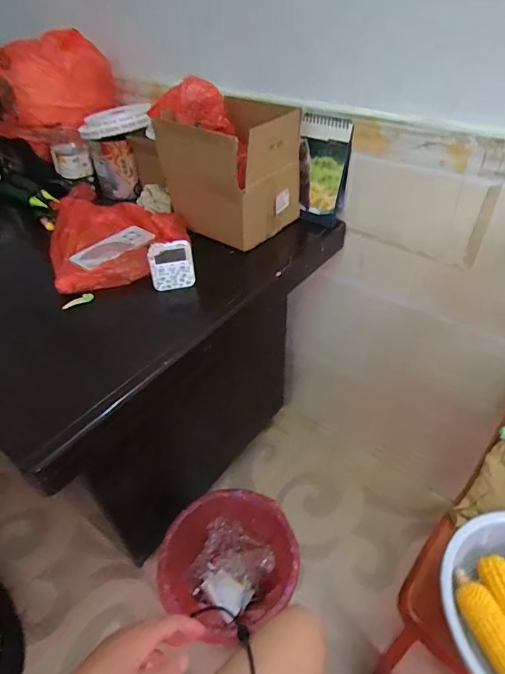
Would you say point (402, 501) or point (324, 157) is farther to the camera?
point (402, 501)

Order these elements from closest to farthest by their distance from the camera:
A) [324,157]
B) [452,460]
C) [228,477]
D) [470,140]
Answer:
[470,140]
[324,157]
[452,460]
[228,477]

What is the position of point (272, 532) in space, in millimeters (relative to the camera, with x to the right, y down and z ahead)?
(43, 431, 909)

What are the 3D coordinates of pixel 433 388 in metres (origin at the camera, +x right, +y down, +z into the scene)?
(0.471, 0.134, 1.076)

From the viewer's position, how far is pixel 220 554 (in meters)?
0.949

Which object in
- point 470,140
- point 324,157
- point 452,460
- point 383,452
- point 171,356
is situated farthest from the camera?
point 383,452

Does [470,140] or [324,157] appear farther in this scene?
[324,157]

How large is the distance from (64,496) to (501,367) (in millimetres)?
1172

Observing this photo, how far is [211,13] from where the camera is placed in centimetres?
123.2

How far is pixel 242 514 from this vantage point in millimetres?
943

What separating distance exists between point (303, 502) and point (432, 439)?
1.320ft

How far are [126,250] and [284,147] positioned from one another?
1.160 feet

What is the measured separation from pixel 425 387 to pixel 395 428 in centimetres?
14.6

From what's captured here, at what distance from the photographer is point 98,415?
21.68 inches

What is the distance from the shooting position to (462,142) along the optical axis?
701 mm

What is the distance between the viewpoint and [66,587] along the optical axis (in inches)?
40.34

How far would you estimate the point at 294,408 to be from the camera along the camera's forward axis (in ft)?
4.267

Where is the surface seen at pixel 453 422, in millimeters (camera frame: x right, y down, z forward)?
(511, 217, 1048)

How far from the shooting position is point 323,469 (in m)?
1.221

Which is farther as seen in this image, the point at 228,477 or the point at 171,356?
the point at 228,477

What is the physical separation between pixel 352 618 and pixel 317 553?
164mm

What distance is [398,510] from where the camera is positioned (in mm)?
1107

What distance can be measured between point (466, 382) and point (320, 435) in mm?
444
